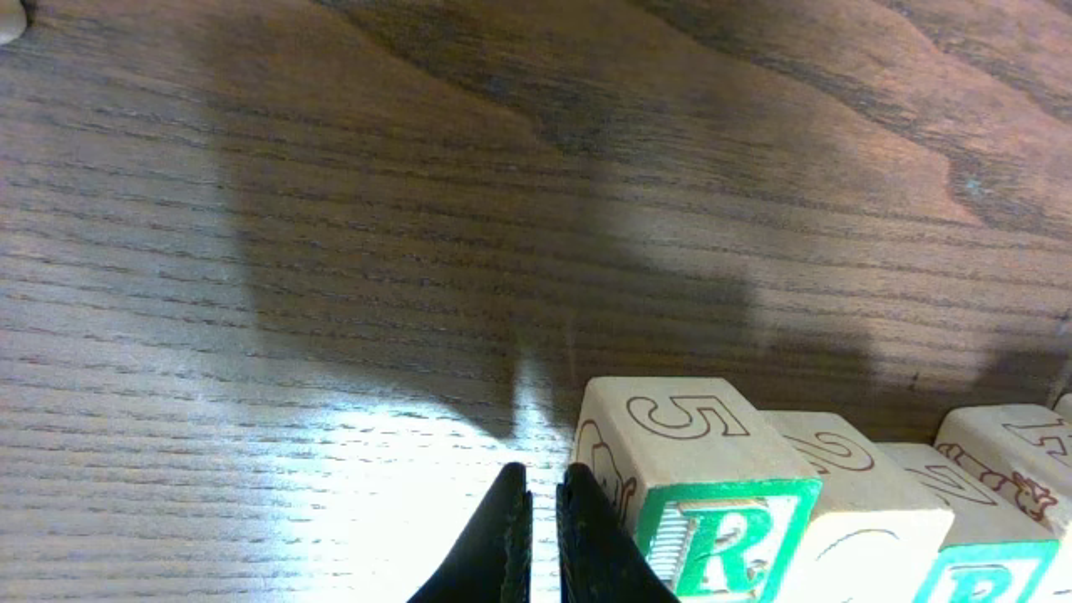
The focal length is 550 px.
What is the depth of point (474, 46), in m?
0.077
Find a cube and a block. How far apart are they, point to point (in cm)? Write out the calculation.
Cube: pixel (880, 518), depth: about 8.9 cm
Block: pixel (709, 484), depth: about 7.8 cm
Difference across the image: about 3.3 cm
Depth difference = 8.9 - 7.8 = 1.1 cm
Straight-line distance = sqrt(difference across the image^2 + depth difference^2) = sqrt(3.3^2 + 1.1^2) = 3.5 cm
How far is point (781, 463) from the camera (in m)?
0.084
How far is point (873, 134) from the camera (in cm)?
9.6
